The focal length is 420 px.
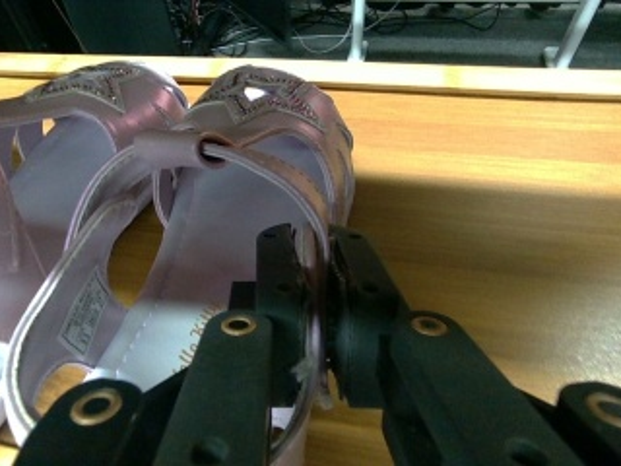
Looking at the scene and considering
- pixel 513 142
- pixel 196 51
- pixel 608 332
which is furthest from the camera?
pixel 196 51

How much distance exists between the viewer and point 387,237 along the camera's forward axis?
0.162 metres

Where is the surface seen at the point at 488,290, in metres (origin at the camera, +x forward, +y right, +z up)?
(0.147, 0.059, -0.019)

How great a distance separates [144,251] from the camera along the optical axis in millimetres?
160

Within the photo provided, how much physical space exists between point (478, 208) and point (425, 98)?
72 millimetres

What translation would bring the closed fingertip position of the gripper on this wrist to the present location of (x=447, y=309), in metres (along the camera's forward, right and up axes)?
(0.030, 0.046, -0.019)

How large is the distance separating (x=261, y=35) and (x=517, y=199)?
73.75 inches

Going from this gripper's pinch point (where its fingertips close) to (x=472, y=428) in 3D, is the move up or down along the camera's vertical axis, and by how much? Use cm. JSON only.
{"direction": "down", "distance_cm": 1.7}

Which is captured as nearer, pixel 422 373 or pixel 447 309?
pixel 422 373

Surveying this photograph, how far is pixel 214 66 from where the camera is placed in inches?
9.11

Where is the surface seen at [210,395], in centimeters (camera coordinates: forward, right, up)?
(5.5, -1.3, -2.2)

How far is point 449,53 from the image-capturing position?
1700 mm

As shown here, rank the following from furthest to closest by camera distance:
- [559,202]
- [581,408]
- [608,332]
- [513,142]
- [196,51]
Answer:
[196,51], [513,142], [559,202], [608,332], [581,408]

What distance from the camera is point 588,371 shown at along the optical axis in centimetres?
13.0

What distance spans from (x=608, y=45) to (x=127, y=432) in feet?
6.677

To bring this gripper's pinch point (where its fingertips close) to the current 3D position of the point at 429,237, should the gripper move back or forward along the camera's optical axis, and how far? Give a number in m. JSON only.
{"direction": "forward", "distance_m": 0.049}

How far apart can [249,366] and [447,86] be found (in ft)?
0.625

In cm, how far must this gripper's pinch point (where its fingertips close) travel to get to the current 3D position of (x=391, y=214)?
6.6

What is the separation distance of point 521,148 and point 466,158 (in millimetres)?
24

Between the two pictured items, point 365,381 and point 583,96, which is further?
point 583,96

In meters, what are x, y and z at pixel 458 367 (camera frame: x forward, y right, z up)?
(0.063, 0.021, -0.019)

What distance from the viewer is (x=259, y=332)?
0.069m

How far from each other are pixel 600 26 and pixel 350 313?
6.938 ft

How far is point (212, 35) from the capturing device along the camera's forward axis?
5.934 ft

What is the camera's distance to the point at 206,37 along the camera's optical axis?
1.779 meters

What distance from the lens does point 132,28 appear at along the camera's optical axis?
4.532 ft

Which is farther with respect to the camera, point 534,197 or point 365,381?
point 534,197
